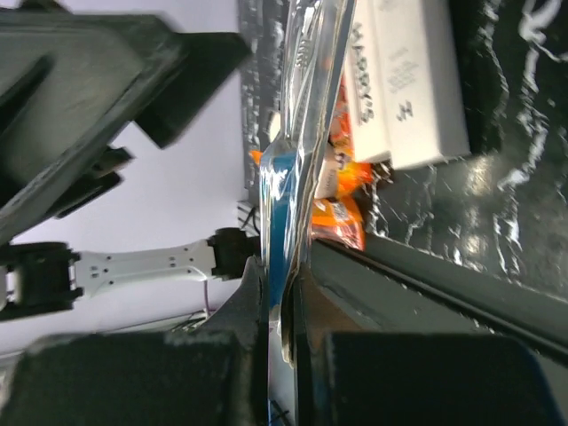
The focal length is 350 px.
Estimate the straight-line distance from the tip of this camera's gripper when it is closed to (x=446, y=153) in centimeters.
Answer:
18.4

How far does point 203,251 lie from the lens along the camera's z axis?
0.563m

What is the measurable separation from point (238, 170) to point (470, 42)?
69.6 centimetres

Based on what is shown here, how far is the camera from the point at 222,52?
16.9 centimetres

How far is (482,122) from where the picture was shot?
10.46 inches

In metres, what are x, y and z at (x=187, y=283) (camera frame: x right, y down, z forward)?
(-0.269, 0.180, 0.936)

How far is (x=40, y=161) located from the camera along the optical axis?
107mm

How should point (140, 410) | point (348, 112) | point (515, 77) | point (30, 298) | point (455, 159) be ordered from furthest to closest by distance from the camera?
point (30, 298)
point (348, 112)
point (455, 159)
point (515, 77)
point (140, 410)

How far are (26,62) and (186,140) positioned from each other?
779 millimetres

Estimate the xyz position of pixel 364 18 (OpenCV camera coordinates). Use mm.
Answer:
(73, -188, 326)

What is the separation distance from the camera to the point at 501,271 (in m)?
0.265

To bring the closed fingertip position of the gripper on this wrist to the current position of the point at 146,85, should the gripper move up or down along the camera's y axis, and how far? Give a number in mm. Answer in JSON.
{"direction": "up", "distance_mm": 55}

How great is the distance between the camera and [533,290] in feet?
0.799

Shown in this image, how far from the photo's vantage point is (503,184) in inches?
10.06

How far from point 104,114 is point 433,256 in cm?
30.4

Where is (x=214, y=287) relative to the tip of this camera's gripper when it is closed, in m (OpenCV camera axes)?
(-0.203, 0.177, 0.821)

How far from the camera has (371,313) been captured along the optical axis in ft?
1.386

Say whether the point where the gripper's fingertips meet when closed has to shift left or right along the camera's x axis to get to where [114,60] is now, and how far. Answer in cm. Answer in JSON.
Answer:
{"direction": "left", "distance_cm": 4.4}

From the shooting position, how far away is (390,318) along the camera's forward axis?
38.9cm

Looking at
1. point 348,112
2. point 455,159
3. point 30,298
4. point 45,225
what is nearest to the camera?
point 455,159

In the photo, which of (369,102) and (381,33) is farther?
(369,102)

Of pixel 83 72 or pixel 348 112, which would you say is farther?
pixel 348 112

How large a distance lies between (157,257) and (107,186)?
369 millimetres

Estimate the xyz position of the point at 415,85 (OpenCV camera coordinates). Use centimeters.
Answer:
(10.2, -10.5, 27.6)

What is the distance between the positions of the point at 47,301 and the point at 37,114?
42.9 centimetres

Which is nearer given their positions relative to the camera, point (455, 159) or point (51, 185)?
point (51, 185)

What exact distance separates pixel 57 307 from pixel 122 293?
0.460m
